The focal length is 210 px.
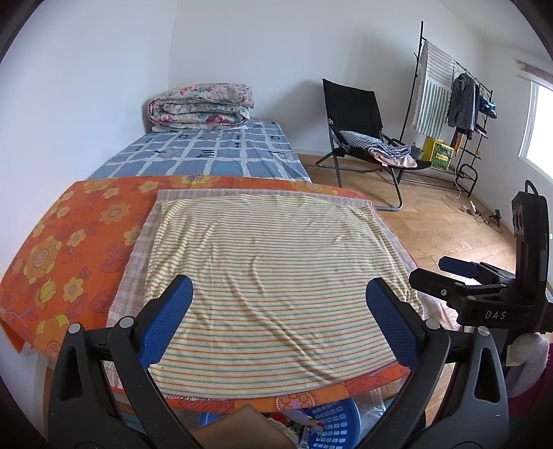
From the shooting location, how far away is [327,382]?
0.232 m

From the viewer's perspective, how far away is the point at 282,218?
1.718 ft

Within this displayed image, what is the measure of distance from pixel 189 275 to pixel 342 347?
11.16 inches

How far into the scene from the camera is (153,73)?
110.0 centimetres

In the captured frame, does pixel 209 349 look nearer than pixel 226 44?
Yes

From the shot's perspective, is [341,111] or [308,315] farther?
[341,111]

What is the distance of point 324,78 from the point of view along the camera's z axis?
154.3 cm

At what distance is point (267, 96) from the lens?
1.648 meters

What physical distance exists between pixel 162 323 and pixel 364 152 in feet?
3.680

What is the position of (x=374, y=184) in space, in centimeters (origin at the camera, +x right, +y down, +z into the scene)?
(82.0, -27.9, 165.0)

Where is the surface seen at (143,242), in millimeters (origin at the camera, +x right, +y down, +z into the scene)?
(-287, 52, 391)

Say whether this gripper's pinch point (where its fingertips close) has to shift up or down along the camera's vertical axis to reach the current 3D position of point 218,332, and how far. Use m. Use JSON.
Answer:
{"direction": "down", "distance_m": 0.134}

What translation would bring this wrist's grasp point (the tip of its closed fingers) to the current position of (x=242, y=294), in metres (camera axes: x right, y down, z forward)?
(-0.058, 0.093, 0.207)

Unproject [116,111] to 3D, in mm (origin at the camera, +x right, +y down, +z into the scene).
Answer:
(-882, -588, 807)

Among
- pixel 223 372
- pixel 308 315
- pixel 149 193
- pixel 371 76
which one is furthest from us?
pixel 371 76

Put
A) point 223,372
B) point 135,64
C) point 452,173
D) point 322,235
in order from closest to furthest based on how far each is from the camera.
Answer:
1. point 223,372
2. point 322,235
3. point 135,64
4. point 452,173

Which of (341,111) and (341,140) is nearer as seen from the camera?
(341,140)

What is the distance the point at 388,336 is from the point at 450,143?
275.3 cm

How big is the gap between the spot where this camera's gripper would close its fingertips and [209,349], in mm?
218

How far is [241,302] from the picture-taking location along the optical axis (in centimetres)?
32.3

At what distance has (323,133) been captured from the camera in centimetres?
189.6

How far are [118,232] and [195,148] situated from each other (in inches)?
26.83

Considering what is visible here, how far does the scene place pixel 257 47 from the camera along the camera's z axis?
1.372 m

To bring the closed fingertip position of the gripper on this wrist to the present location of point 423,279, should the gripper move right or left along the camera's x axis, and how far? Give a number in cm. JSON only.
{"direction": "right", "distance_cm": 12.4}

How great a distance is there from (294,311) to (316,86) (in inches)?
74.18

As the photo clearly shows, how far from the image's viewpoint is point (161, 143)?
1.042 metres

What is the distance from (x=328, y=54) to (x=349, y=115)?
0.636 metres
